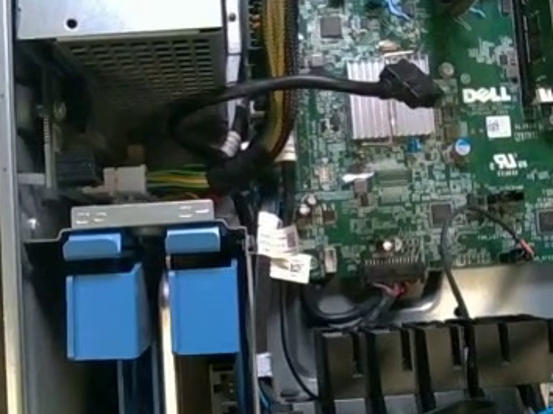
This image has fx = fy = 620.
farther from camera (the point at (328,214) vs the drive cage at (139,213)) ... point at (328,214)
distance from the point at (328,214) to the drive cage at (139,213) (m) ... 0.157
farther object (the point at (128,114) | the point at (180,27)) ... point at (128,114)
